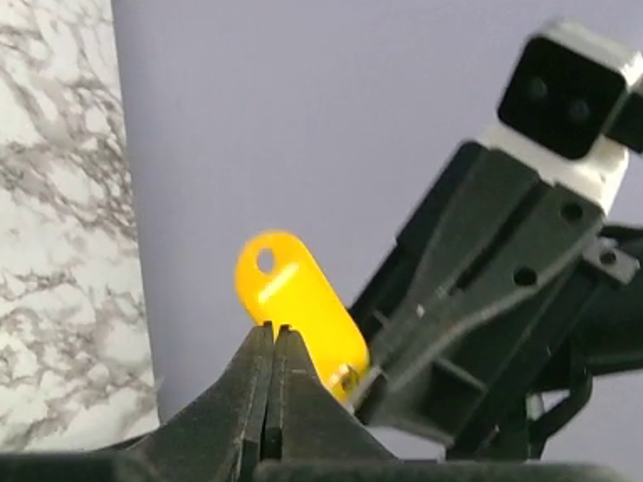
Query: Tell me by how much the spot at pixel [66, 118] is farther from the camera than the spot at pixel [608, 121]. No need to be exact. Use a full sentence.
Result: The range offset of the spot at pixel [66, 118] beyond the spot at pixel [608, 121] is 0.59 m.
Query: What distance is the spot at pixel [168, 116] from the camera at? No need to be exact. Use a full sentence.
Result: The spot at pixel [168, 116] is at a depth of 1.01 m.
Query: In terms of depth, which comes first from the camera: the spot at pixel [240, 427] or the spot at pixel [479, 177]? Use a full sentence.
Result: Comparing how far the spot at pixel [240, 427] and the spot at pixel [479, 177] are from the camera, the nearer is the spot at pixel [240, 427].
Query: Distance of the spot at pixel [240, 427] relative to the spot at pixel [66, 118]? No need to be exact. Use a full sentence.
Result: The estimated distance from the spot at pixel [240, 427] to the spot at pixel [66, 118] is 0.84 m.
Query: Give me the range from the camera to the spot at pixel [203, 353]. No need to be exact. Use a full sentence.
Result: The distance from the camera to the spot at pixel [203, 353] is 0.96 m.
